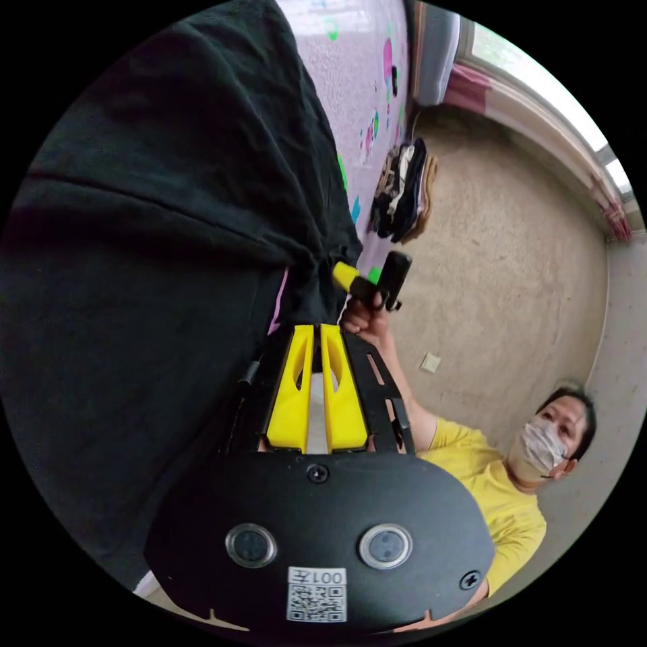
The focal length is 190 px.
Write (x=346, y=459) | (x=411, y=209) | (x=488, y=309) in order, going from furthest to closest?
(x=488, y=309) → (x=411, y=209) → (x=346, y=459)

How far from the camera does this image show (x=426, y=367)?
3.589 feet

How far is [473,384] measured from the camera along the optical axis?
3.343ft

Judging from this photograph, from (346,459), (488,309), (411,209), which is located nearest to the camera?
(346,459)

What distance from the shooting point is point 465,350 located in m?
1.01

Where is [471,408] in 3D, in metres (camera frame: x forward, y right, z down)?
(1.047, 1.043, 0.575)

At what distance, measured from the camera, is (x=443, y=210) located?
89.6 cm

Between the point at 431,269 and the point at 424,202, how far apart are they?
539 millimetres

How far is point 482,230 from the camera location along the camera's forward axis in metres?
0.85

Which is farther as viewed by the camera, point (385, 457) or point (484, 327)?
point (484, 327)

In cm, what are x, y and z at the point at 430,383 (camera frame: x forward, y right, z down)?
(110.4, 69.1, 36.4)

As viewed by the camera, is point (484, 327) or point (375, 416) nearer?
point (375, 416)

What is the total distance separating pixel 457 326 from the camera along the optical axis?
998mm

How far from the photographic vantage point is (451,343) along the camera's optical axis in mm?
1025

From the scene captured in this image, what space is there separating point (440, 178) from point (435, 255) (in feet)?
1.79

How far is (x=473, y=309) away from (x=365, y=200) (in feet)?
3.13

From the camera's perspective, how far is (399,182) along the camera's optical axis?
52.4 cm

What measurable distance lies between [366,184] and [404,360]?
1.00 m

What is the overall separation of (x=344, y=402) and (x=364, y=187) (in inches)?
21.51

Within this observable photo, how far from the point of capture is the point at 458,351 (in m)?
1.02

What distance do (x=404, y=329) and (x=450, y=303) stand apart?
330mm

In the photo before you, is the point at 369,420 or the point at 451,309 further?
the point at 451,309

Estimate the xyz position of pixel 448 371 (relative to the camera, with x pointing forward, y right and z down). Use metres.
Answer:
(1.057, 0.792, 0.275)
